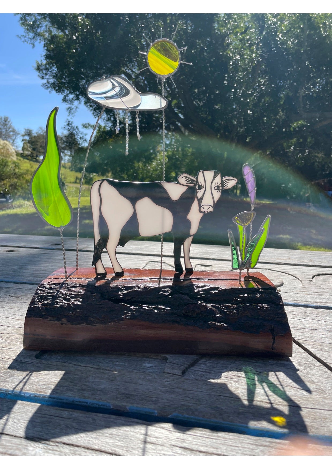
<question>Looking at this picture, how long is the wooden log base? No need to be exact.</question>
<answer>Approx. 26 cm</answer>
<question>So how long's the metal wire stem at pixel (163,180)? No need to be exact.</question>
<answer>Approx. 23 cm</answer>
<question>How far does the wooden log base lie from the point of view of this shot? No need to be exact.</question>
<answer>Approx. 53 cm</answer>
